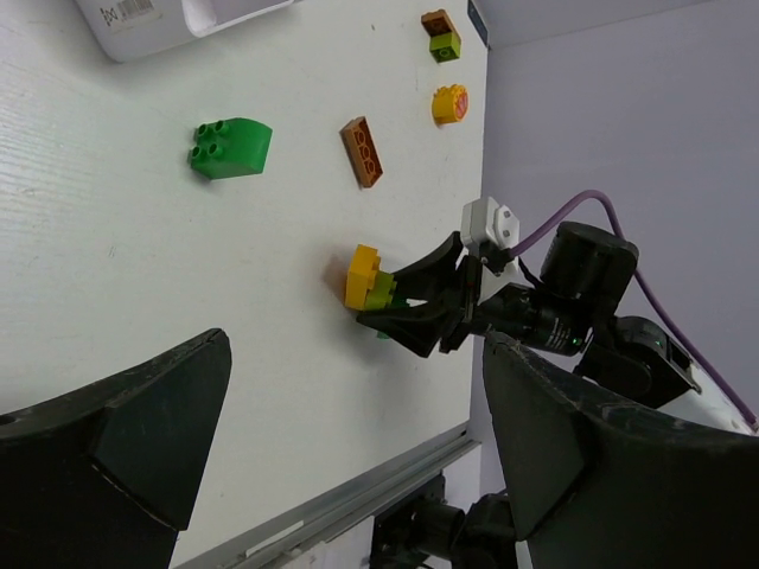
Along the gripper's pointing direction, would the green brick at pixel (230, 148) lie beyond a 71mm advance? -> yes
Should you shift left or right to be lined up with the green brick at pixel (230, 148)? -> left
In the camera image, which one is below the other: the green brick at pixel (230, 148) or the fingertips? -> the fingertips
